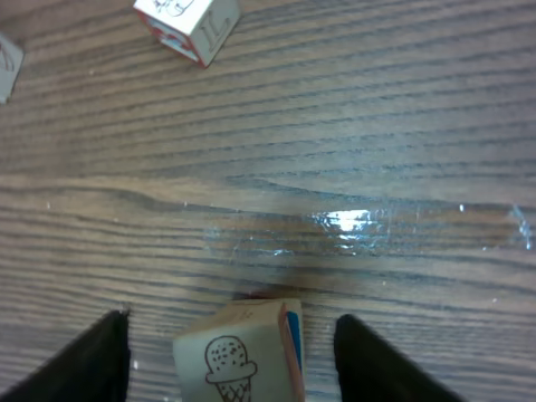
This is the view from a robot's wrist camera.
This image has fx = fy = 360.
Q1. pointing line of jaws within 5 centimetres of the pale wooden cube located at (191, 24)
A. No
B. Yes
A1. A. No

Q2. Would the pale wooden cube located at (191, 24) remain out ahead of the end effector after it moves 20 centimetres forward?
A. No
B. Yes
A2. A. No

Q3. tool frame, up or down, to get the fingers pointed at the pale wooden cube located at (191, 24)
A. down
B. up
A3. B. up

